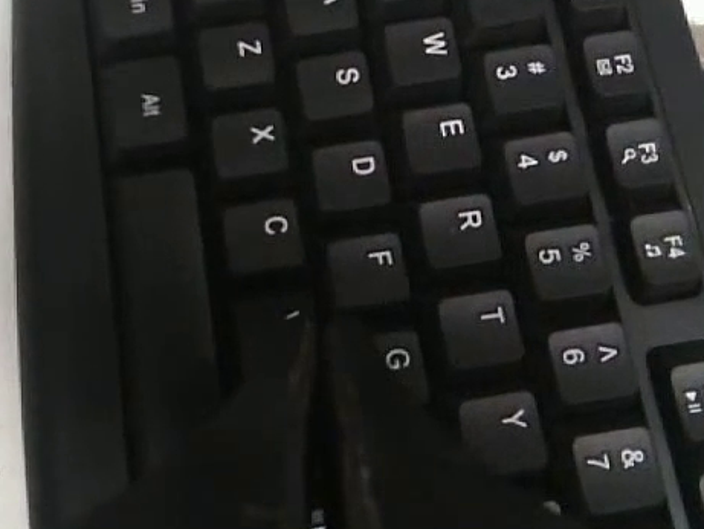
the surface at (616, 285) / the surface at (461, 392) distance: 3.7 cm
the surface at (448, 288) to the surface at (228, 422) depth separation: 6.3 cm
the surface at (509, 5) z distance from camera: 15.6 cm
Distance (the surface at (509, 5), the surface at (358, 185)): 5.0 cm
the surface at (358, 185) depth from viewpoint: 14.8 cm
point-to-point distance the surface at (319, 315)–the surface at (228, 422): 6.1 cm
